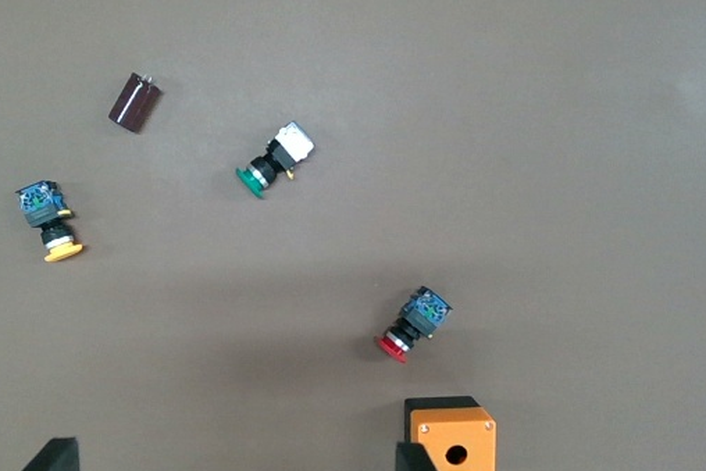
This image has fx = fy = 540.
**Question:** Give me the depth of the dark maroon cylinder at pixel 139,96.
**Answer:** 52.4 centimeters

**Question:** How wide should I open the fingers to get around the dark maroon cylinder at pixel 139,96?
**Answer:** 3.1 centimeters

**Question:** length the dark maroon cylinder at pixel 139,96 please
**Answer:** 5.3 centimeters

